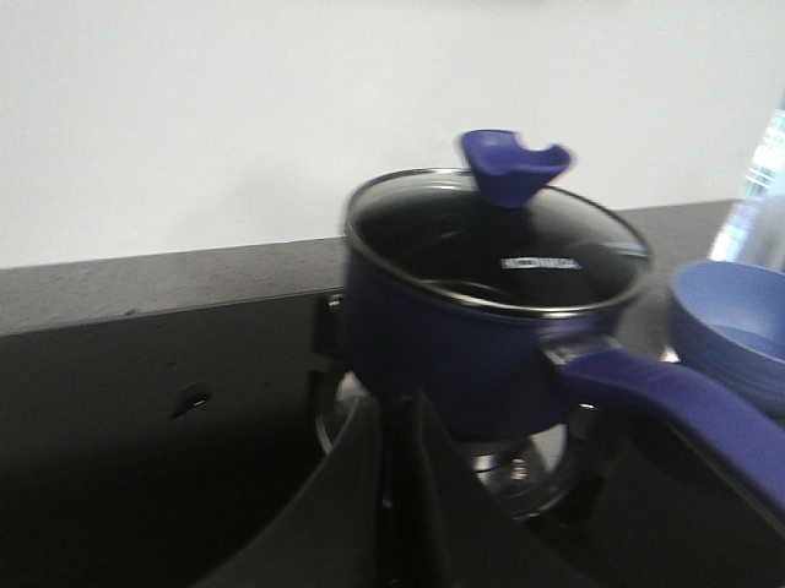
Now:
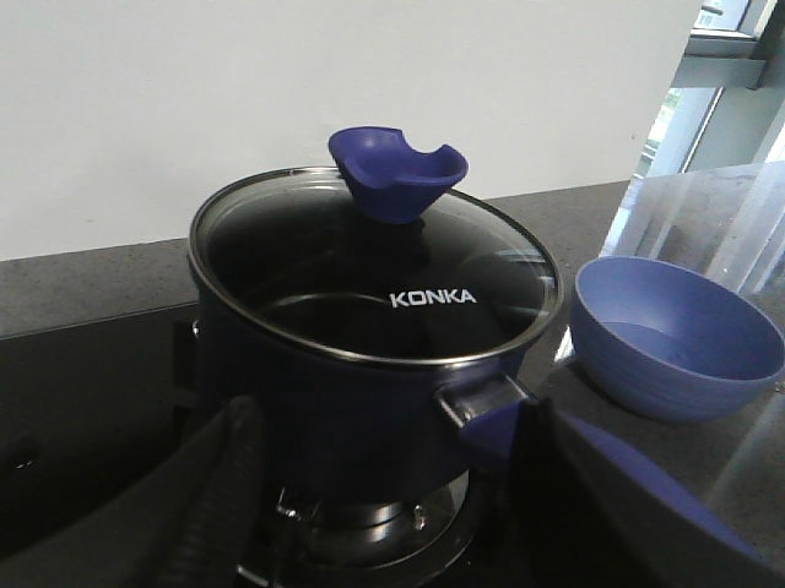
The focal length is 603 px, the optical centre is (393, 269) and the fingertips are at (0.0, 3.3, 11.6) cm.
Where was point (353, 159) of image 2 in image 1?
[478, 153]
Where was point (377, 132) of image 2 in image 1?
[497, 134]
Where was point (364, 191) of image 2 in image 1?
[486, 178]
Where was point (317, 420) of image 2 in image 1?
[439, 359]
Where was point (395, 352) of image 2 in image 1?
[507, 302]
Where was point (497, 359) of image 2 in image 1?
[593, 315]
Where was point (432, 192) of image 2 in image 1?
[542, 179]
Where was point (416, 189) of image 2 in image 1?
[529, 175]
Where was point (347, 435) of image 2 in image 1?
[464, 373]
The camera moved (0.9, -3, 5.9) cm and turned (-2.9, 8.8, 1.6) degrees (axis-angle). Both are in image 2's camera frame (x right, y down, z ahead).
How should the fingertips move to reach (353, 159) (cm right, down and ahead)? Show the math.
Match in image 1: (478, 153)
Lens distortion: small
With the camera's turn undone = (478, 153) rotated by (2.9, -8.8, -1.6) degrees = (382, 121)
Disparity in y = 121 − 159 = -38 px
Pixels from centre = 121 − 269 = -148 px
Depth = (focal length × move down − pixels from centre × move ahead) / disparity = (603 × (-3) − (-148) × 5.9) / (-38) = (-1809 − (-873.2)) / (-38) = -935.8 / (-38) = 24.6 cm
Right of the camera = (x − centre x) × depth / focal length = (353 − 393) × 24.6 / 603 = -1.6 cm
Down from the camera = (y − centre y) × depth / focal length = (159 − 269) × 24.6 / 603 = -4.5 cm
Offset = (right, down, depth) − fingertips = (-1.6, -4.5, 24.6) − (0.0, 3.3, 11.6) = (-1.6, -7.8, 13.0) cm
Would the fingertips close on that exact spot? no
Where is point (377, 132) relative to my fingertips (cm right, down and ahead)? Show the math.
Match in image 1: (497, 134)
Lens distortion: small
With the camera's turn undone = (497, 134) rotated by (2.9, -8.8, -1.6) degrees = (400, 102)
Disparity in y = 102 − 132 = -30 px
Pixels from centre = 102 − 269 = -167 px
Depth = (focal length × move down − pixels from centre × move ahead) / disparity = (603 × (-3) − (-167) × 5.9) / (-30) = (-1809 − (-985.3)) / (-30) = -823.7 / (-30) = 27.5 cm
Right of the camera = (x − centre x) × depth / focal length = (377 − 393) × 27.5 / 603 = -0.7 cm
Down from the camera = (y − centre y) × depth / focal length = (132 − 269) × 27.5 / 603 = -6.2 cm
Offset = (right, down, depth) − fingertips = (-0.7, -6.2, 27.5) − (0.0, 3.3, 11.6) = (-0.7, -9.5, 15.9) cm
Would the fingertips close on that exact spot? no
